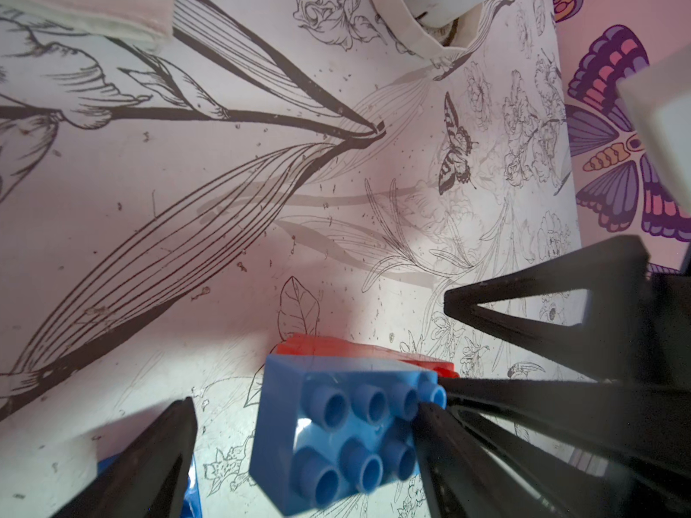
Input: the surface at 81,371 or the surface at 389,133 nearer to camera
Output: the surface at 81,371
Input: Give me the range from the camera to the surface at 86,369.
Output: ~0.098m
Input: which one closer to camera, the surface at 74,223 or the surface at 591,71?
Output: the surface at 74,223
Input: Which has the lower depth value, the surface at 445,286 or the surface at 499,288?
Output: the surface at 499,288
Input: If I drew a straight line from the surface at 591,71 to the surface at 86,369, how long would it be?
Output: ~0.730m
